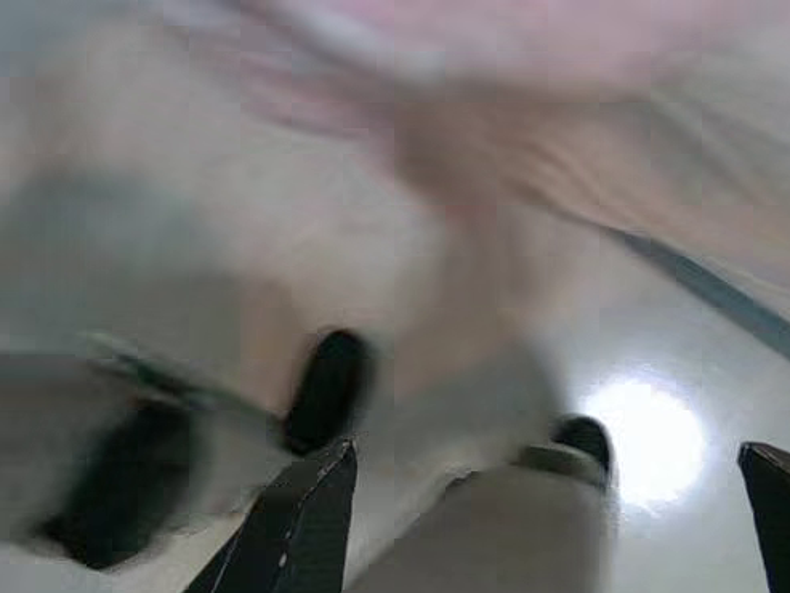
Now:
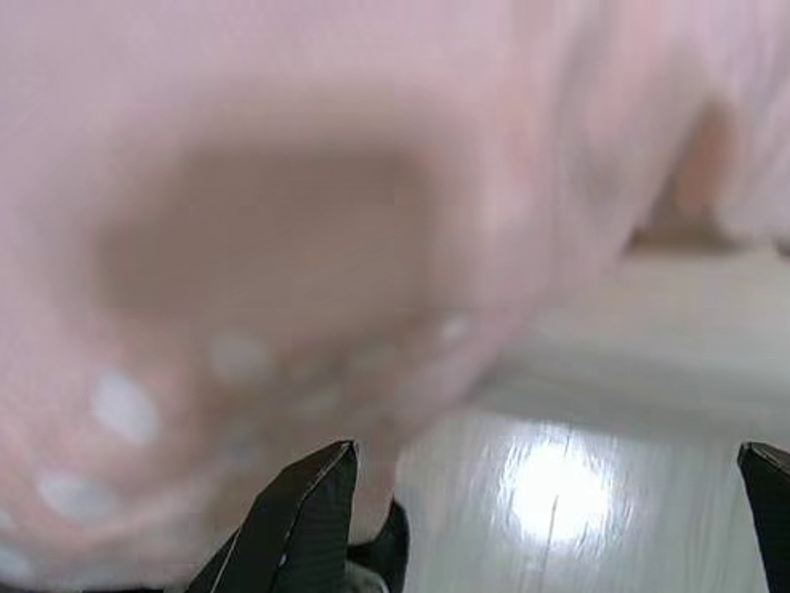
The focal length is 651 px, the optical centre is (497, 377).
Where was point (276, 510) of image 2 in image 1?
on the gripper
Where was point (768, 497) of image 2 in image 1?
on the gripper
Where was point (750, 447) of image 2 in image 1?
on the gripper
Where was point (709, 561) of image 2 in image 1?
hidden
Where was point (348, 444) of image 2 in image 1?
on the gripper
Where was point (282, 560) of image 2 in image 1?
on the gripper
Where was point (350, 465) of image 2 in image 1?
on the gripper
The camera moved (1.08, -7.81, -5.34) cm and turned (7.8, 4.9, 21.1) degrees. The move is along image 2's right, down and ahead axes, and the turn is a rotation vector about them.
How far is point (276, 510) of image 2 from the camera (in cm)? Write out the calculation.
Match in image 1: it moves with the camera, so can't triangulate
Depth: about 8.8 cm
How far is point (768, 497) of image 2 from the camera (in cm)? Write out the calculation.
Match in image 1: it moves with the camera, so can't triangulate
Depth: about 10.7 cm
